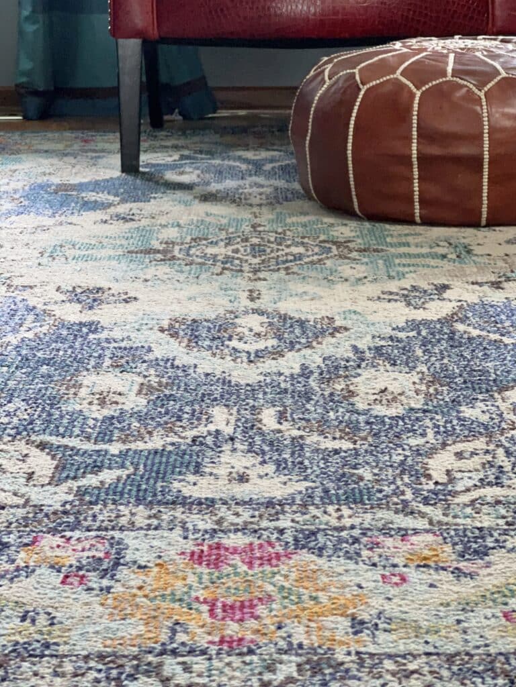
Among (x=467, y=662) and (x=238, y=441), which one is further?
(x=238, y=441)

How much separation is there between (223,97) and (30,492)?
2.47m

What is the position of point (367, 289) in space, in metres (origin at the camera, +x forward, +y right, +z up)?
(1.11, 0.14, 0.07)

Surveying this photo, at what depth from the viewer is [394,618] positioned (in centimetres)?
51

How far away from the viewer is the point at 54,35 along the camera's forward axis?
272cm

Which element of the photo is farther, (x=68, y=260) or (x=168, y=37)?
(x=168, y=37)

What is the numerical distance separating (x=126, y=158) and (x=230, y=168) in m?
0.23

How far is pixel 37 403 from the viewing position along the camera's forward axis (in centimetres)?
80

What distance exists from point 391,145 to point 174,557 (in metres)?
0.91

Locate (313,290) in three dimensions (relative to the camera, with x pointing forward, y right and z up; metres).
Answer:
(1.10, 0.07, 0.07)

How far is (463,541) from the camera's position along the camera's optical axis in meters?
0.59

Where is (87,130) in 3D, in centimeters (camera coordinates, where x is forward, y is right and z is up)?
(248, -48, 60)

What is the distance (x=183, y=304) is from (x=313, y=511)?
0.48 m

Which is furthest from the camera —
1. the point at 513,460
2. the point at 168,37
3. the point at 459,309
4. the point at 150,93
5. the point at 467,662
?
the point at 150,93

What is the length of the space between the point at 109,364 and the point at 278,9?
1.13 meters

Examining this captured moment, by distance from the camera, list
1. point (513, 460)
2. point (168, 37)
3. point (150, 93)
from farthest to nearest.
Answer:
point (150, 93)
point (168, 37)
point (513, 460)

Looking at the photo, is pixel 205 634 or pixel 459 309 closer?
pixel 205 634

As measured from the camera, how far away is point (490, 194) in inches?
52.0

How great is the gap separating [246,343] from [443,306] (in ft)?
0.85

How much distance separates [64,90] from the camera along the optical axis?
9.11ft

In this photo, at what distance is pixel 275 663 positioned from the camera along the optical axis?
1.56 feet

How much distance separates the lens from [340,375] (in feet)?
2.80

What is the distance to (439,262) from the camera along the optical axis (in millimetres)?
1206
